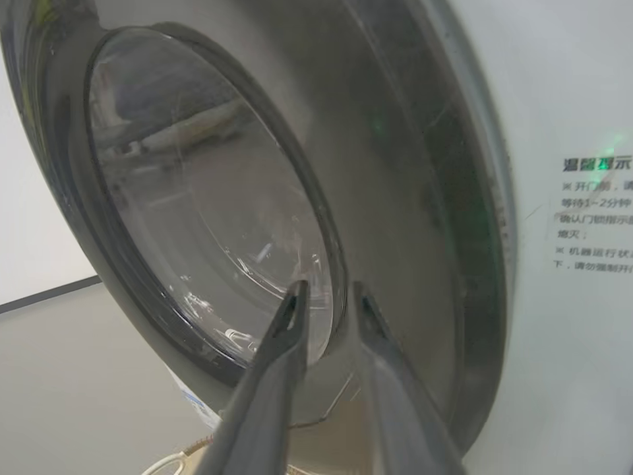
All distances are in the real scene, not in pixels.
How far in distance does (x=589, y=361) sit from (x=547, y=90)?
0.102 meters

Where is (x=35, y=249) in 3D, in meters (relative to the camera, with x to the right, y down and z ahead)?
(-0.991, 0.043, 1.110)

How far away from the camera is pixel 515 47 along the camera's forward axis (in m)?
0.093

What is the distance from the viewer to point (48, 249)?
112.6cm

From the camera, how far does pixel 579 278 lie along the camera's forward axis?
10.9cm

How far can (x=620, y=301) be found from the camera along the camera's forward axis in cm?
10.5

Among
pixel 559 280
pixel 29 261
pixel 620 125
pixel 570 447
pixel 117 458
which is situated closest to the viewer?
pixel 620 125

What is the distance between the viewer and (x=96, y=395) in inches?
29.79

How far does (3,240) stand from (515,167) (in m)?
1.484

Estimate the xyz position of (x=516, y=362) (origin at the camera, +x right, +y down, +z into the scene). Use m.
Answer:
(0.086, 0.054, 0.136)

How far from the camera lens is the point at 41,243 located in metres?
1.112

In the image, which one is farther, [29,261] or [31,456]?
[29,261]

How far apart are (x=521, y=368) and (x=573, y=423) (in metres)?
0.033

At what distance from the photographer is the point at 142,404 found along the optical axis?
712 millimetres

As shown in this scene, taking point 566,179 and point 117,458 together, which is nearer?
point 566,179

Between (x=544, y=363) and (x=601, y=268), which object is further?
(x=544, y=363)

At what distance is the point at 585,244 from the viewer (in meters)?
0.104

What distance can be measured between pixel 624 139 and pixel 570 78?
23 mm

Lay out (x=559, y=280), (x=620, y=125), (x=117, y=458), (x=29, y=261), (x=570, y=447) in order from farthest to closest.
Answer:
(x=29, y=261) → (x=117, y=458) → (x=570, y=447) → (x=559, y=280) → (x=620, y=125)

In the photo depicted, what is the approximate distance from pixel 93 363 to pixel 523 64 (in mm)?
1083

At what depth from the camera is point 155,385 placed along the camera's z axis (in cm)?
75.4

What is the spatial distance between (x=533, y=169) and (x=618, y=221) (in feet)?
0.096

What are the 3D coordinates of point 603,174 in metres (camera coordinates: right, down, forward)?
(0.086, -0.019, 0.094)
